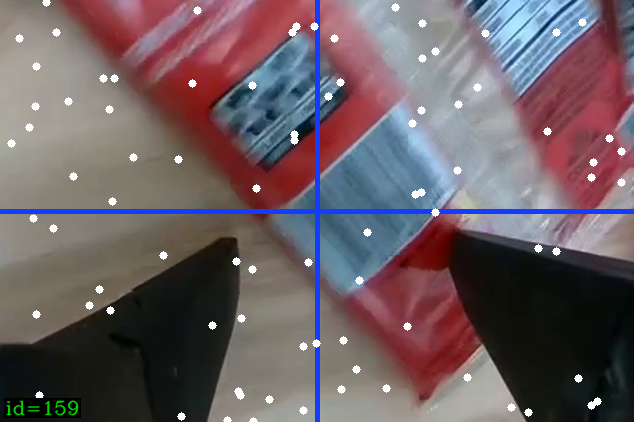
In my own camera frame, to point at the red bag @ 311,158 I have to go up.
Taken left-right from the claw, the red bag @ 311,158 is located 0.3 inches left.
